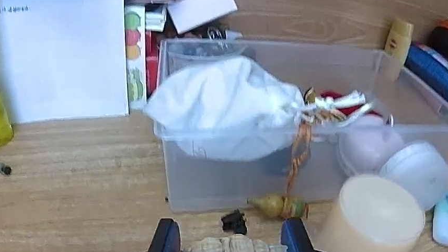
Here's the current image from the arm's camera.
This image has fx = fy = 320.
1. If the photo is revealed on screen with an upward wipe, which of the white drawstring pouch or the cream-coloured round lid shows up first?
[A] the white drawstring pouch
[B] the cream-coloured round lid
B
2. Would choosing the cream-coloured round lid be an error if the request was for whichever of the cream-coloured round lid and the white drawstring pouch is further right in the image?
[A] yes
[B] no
B
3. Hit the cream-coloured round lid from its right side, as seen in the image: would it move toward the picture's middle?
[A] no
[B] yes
B
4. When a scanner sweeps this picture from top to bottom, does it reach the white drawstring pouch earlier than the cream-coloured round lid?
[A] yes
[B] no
A
